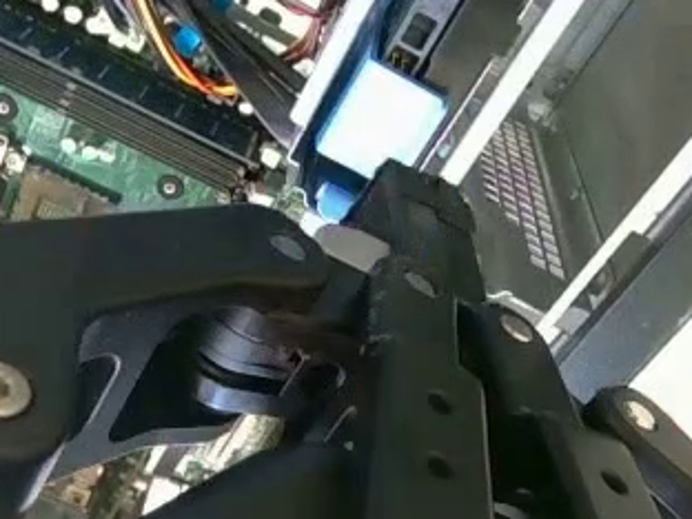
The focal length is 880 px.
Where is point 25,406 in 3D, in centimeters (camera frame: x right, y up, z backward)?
(-2.7, -1.2, -7.4)

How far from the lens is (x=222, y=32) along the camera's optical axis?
0.934 ft

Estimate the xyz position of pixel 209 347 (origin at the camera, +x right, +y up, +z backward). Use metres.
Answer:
(-0.017, -0.011, -0.112)

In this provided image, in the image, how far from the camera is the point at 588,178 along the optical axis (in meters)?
0.297

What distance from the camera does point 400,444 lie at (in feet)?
0.282

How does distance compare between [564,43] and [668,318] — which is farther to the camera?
[564,43]

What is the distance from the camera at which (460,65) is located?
0.662 feet

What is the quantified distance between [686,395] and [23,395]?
0.424 meters

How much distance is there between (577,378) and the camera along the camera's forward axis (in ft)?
0.718

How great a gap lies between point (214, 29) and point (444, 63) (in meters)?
0.110

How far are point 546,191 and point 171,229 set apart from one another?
0.704ft

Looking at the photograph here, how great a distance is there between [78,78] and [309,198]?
0.512 ft

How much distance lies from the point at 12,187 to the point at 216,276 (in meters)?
0.310

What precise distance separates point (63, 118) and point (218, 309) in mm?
286

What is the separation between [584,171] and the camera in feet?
0.996

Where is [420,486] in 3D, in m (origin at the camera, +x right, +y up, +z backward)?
(0.007, -0.021, -0.082)

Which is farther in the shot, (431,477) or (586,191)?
(586,191)

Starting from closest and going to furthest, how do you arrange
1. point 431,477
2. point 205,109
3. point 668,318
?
point 431,477 → point 668,318 → point 205,109

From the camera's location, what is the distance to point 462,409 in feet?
0.316

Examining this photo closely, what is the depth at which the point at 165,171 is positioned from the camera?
37.7 cm

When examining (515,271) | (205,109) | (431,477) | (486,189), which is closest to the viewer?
(431,477)

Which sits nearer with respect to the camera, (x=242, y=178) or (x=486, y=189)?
(x=486, y=189)

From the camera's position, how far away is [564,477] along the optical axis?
96 mm
